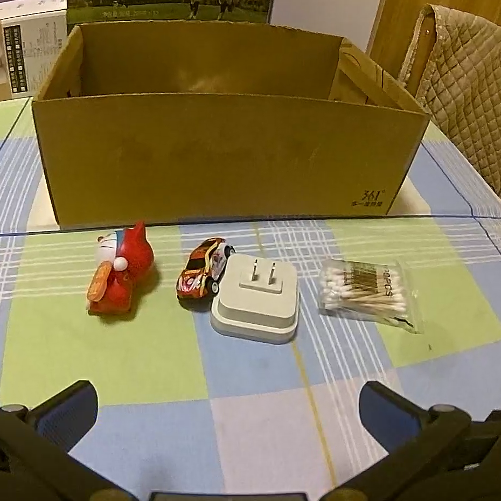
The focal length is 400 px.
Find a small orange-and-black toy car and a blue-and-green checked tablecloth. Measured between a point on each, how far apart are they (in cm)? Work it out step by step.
Small orange-and-black toy car: at (204, 273), depth ≈ 29.8 cm
Blue-and-green checked tablecloth: at (144, 371), depth ≈ 27.2 cm
Gap in the image plane ≈ 8.0 cm
Depth gap = 29.8 - 27.2 = 2.6 cm
Straight-line distance = √(gap in the image plane² + depth gap²) = √(8.0² + 2.6²) = 8.4 cm
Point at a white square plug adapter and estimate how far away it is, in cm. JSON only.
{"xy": [257, 298], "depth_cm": 29.0}
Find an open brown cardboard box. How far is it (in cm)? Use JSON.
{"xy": [230, 160], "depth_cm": 32.0}
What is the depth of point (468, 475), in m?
0.059
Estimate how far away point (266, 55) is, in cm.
44.3
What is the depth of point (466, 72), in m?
0.666
